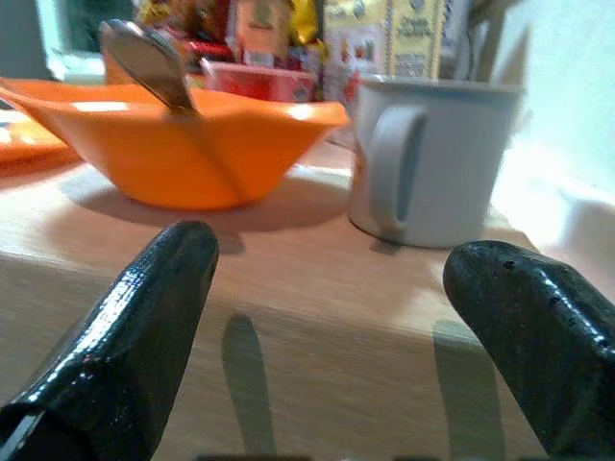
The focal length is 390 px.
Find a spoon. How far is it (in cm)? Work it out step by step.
Position in the image: (144, 62)
Endpoints: (105, 22), (189, 93)
Size in the image = √((189 - 105)² + (93 - 22)²) = 110 px
True size ≈ 3.4 cm
Depth = focal length · true size / size in the image = 390 · 3.4 / 110 = 12.1 cm
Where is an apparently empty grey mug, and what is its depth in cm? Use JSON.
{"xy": [432, 155], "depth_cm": 17.3}
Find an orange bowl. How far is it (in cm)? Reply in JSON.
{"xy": [182, 134], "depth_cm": 15.4}
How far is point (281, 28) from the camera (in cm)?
42.6
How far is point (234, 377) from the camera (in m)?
0.14
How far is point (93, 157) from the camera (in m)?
0.18
